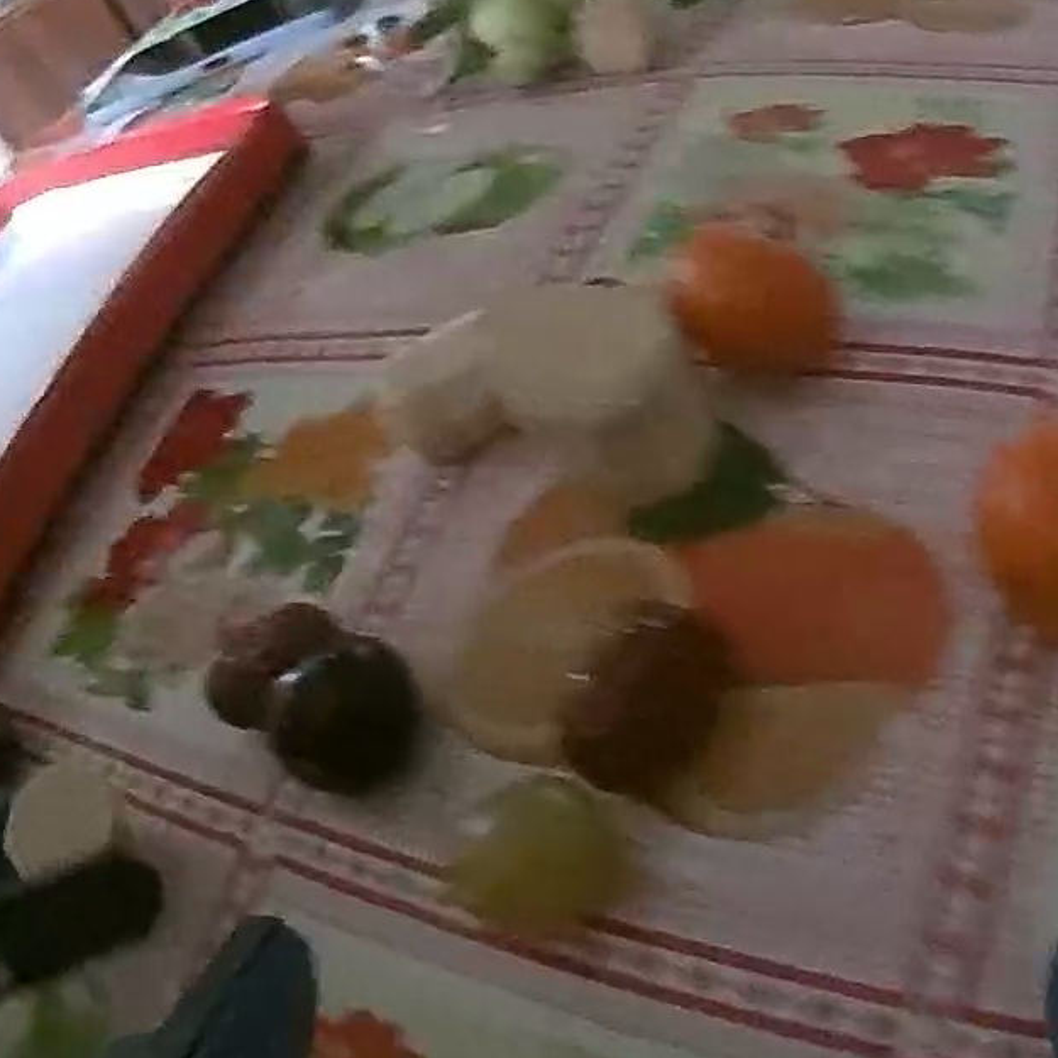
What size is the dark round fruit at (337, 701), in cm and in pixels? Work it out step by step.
True size ≈ 2.5 cm
Edge pixels: (313, 653), (378, 783)
Apparent size = √((378 - 313)² + (783 - 653)²) = 145 px
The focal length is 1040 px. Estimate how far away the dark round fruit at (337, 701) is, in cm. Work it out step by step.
Depth = focal length × true size / apparent size = 1040 × 2.5 / 145 = 17.9 cm
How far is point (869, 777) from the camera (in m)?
0.16
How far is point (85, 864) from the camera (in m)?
0.16
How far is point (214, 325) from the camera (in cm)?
28.5
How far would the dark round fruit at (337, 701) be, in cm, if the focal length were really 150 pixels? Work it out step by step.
Depth = focal length × true size / apparent size = 150 × 2.5 / 145 = 2.6 cm
